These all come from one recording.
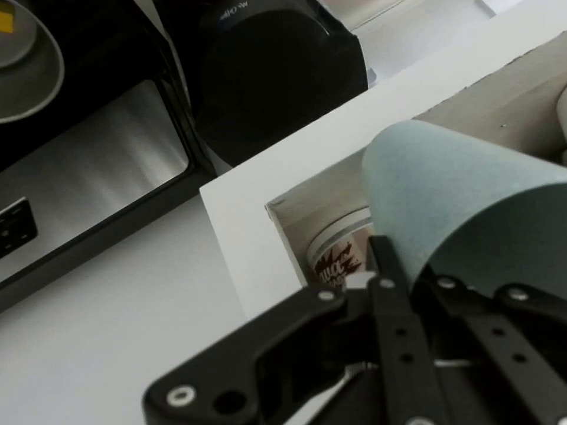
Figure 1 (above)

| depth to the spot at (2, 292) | 64.0 cm |
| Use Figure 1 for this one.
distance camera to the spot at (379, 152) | 21.5 cm |
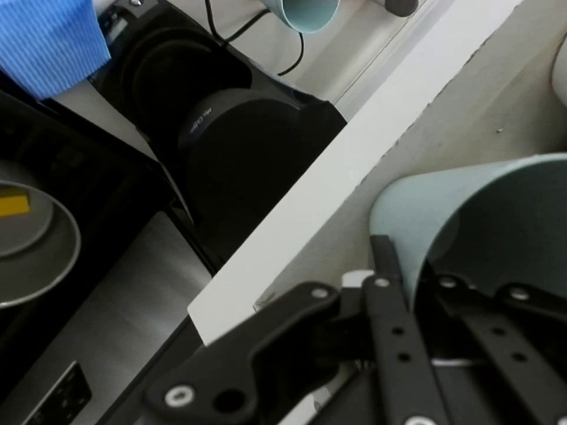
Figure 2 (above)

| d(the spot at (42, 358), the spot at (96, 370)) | 13.1 cm |
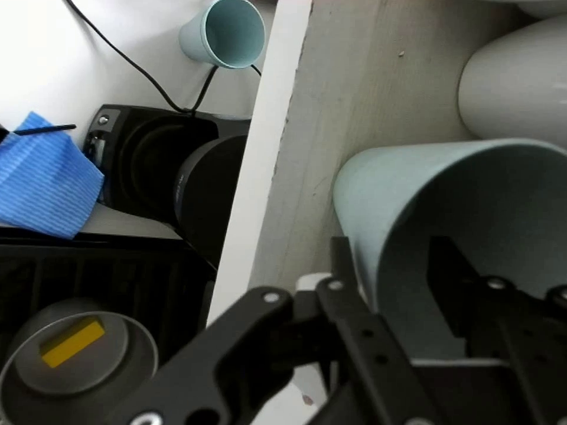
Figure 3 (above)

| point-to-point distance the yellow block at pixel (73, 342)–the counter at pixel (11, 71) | 37.4 cm |
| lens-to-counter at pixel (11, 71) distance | 58.6 cm |
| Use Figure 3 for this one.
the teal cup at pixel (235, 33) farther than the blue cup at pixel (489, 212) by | 42.4 cm |
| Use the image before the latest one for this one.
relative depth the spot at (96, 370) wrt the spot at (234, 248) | 12.6 cm |
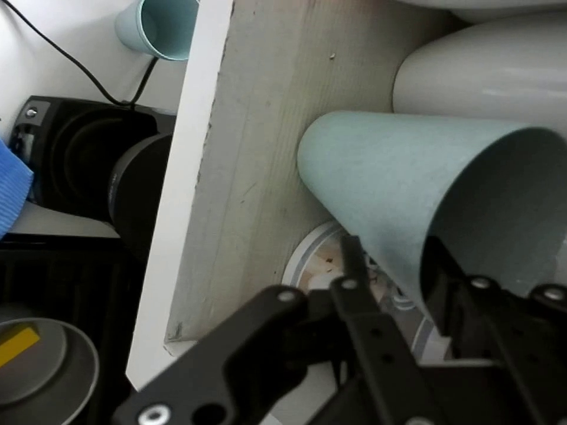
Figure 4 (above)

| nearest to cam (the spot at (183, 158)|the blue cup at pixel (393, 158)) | The blue cup at pixel (393, 158) |
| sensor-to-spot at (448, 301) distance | 13.6 cm |
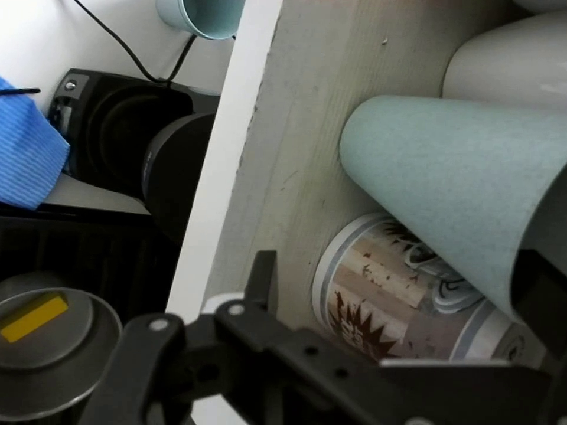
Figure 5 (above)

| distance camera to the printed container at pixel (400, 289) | 22.6 cm |
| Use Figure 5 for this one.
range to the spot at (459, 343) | 19.8 cm |
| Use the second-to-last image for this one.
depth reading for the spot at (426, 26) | 30.1 cm |
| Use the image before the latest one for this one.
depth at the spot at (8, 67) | 59.0 cm |
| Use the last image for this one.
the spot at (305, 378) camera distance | 8.3 cm |
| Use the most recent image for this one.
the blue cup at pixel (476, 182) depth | 15.5 cm |
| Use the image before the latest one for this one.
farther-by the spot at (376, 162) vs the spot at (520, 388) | 10.0 cm |
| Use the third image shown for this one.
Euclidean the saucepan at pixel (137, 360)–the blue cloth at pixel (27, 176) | 31.3 cm |
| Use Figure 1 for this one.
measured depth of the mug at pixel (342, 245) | 32.8 cm |
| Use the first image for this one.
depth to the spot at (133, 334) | 64.4 cm |
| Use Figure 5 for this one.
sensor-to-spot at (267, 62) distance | 20.9 cm |
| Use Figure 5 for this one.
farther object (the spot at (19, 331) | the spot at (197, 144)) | The spot at (19, 331) |
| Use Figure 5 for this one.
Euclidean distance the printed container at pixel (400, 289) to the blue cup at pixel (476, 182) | 8.8 cm |
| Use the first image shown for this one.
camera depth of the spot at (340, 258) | 32.8 cm |
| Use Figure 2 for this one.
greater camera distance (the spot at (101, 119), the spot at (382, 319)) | The spot at (101, 119) |
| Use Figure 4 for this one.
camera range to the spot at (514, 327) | 9.4 cm |
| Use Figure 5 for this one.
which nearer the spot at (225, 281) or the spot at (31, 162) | The spot at (225, 281) |
